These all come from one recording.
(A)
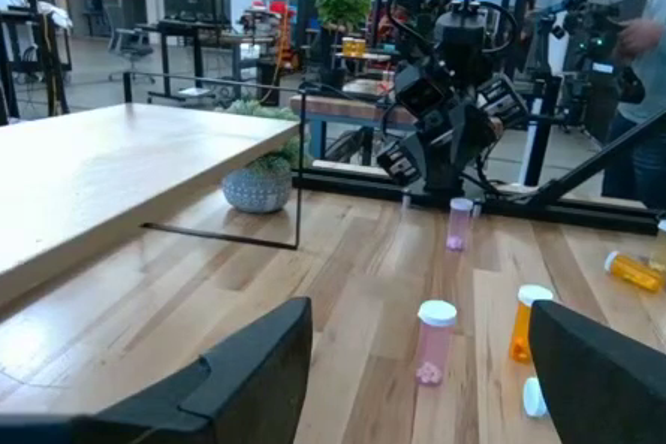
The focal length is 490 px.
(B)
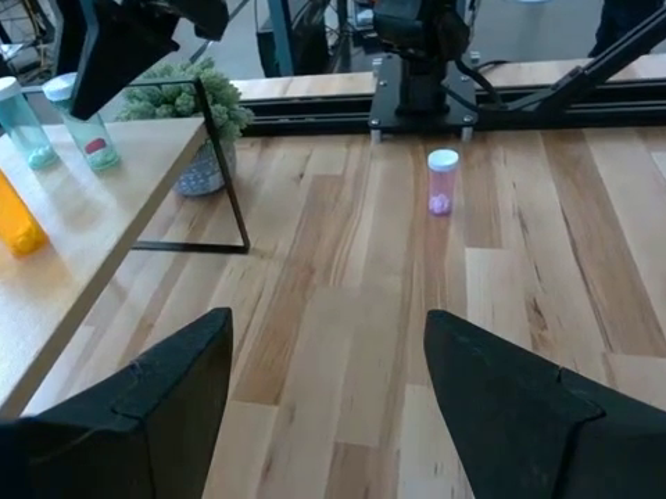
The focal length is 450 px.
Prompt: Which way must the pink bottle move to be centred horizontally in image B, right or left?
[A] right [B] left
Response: B

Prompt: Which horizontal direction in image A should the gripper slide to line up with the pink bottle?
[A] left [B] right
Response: B

